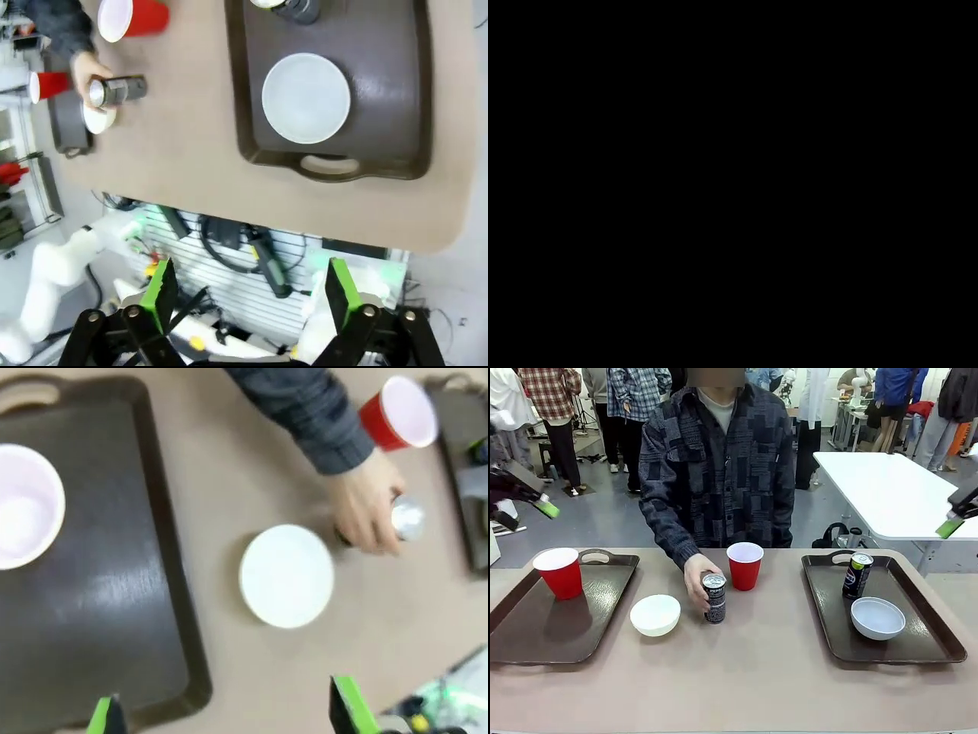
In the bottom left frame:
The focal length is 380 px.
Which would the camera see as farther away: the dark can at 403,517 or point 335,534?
point 335,534
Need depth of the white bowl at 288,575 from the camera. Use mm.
422
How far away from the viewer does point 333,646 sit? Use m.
0.491
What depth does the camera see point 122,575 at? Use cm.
39.4
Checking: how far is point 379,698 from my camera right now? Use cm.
51.8
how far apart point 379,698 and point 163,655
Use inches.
13.0
